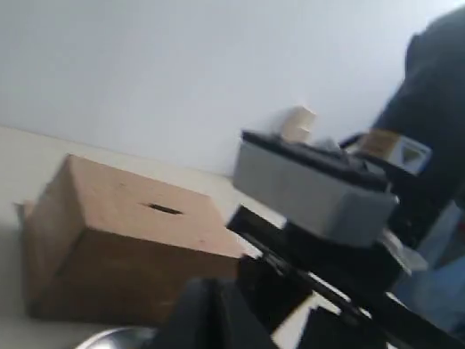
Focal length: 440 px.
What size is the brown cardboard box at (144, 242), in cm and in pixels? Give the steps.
Real size ≈ 23.2 cm
Edge pixels: (23, 235), (240, 248)
Size in the image = √((240 - 23)² + (248 - 235)²) = 217 px
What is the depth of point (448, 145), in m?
0.217
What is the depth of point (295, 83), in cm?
98.2
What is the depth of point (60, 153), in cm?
70.5
